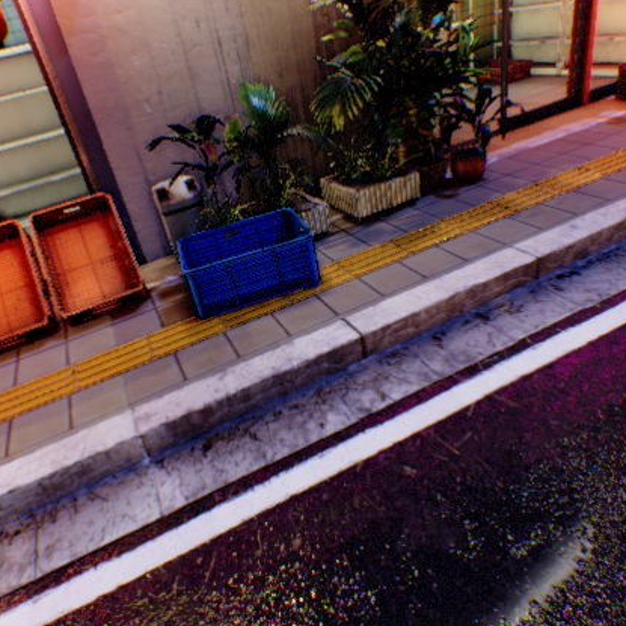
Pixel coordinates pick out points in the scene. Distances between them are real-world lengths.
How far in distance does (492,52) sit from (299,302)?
7796 mm

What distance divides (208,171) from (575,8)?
5.01 metres

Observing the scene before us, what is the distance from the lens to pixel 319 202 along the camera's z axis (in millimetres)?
4097

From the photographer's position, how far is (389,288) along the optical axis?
3325 mm

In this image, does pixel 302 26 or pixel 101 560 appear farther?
pixel 302 26

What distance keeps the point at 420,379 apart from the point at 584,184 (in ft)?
8.50

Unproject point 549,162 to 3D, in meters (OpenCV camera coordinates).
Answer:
(2.26, -1.47, 4.76)

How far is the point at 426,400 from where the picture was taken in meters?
2.73

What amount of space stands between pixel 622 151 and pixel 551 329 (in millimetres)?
2696

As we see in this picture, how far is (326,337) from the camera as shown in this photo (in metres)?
2.98

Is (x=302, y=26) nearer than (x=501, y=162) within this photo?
Yes

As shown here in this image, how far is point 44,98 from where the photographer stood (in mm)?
5732

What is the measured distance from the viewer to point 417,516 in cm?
218

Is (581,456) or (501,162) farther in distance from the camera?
(501,162)

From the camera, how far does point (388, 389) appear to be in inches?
111

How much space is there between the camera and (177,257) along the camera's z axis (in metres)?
4.07

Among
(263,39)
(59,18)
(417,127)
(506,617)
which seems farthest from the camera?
(417,127)

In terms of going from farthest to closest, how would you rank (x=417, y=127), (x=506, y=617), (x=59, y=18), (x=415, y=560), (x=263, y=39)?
(x=417, y=127)
(x=263, y=39)
(x=59, y=18)
(x=415, y=560)
(x=506, y=617)

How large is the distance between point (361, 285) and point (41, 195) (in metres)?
5.10

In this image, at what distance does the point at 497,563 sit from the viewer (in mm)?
1981

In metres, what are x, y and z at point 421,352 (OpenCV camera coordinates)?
(0.65, 0.23, 3.04)

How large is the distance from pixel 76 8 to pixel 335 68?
2.23 m

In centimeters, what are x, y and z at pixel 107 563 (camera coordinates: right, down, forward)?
(-93, 112, 219)
